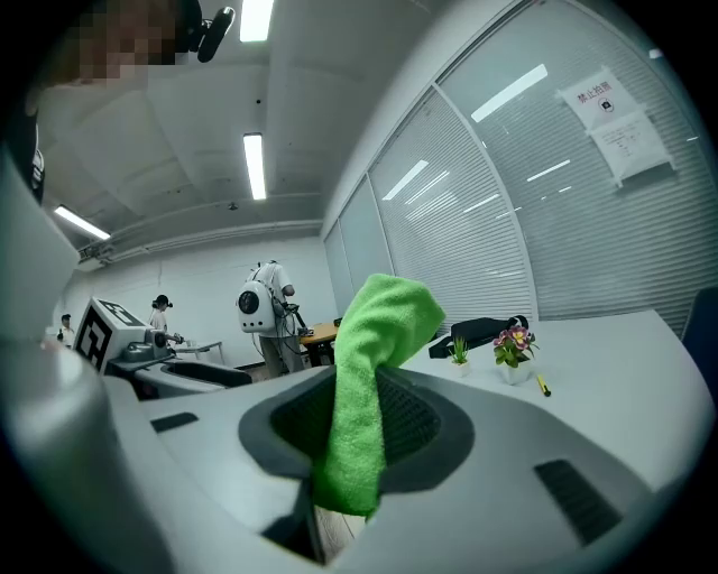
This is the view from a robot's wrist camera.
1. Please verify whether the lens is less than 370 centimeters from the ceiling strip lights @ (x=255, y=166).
Yes.
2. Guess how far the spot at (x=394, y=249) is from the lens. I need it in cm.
155.3 centimeters.
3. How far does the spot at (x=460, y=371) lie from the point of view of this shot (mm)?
441 millimeters.
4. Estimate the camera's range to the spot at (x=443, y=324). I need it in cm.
116.8 centimeters.
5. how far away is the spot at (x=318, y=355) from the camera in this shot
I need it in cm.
182.4 centimeters.
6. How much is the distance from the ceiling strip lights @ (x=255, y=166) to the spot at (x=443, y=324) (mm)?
2617 millimeters.
